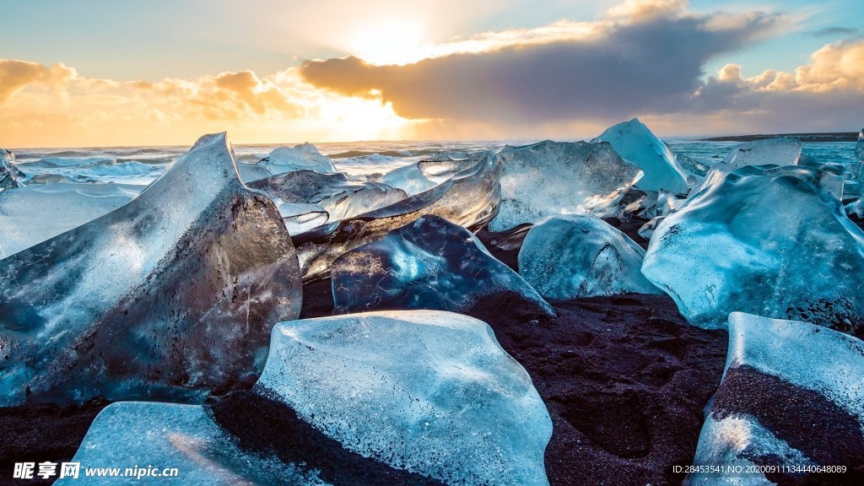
What's the camera's distance to the large ice chunk at (423, 271)?
A. 7 ft B. 17 ft C. 4 ft D. 11 ft
A
